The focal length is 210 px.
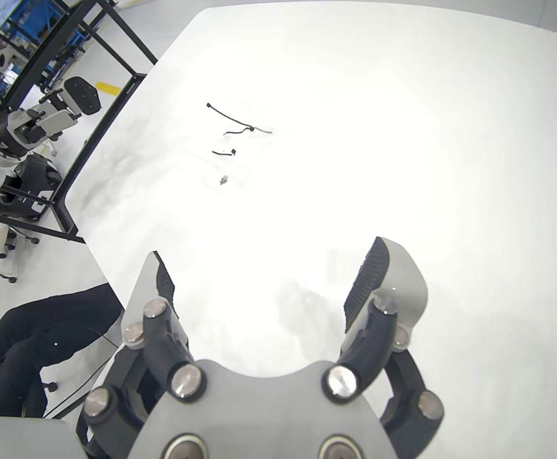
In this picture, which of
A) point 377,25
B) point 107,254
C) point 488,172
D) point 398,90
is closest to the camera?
point 488,172

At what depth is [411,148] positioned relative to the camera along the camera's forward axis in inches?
8.43

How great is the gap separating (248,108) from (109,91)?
2265 millimetres

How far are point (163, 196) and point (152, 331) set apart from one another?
1.000 ft

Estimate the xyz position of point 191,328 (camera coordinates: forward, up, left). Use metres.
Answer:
(0.248, -0.122, 0.096)

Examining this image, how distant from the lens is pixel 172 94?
1.355 feet

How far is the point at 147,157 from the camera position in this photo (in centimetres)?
37.8

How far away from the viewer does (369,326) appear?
0.071m

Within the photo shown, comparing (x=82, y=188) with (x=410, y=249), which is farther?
(x=82, y=188)

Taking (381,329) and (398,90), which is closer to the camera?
(381,329)

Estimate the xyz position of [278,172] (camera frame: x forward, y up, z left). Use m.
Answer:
(0.270, 0.068, -0.007)

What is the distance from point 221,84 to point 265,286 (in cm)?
35.8

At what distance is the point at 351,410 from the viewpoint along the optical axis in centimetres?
5.1

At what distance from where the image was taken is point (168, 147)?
1.201ft

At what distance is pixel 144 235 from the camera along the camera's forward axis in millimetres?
322

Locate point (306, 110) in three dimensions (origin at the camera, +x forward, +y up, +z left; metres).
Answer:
(0.283, 0.158, -0.045)

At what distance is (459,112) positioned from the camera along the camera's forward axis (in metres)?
0.204

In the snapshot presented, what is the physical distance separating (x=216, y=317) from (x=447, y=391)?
0.221 meters

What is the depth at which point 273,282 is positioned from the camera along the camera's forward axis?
0.751 feet

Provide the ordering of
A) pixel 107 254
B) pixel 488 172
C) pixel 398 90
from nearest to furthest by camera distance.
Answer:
pixel 488 172 → pixel 398 90 → pixel 107 254

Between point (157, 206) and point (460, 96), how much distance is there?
1.382 ft

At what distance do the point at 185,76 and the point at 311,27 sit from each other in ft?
0.859
